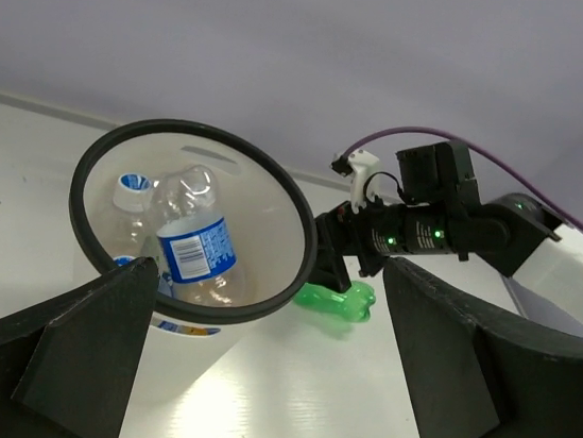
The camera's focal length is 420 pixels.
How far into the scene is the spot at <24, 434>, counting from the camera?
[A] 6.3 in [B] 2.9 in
[B]
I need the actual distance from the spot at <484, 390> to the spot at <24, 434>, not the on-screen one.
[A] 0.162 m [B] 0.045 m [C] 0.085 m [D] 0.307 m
[C]
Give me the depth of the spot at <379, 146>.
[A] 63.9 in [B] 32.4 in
[B]
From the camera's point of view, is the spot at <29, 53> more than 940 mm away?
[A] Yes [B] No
[B]
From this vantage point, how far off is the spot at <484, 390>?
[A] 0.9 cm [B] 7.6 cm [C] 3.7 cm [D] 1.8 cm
[B]
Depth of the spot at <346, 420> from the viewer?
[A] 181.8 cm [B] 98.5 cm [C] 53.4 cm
[C]
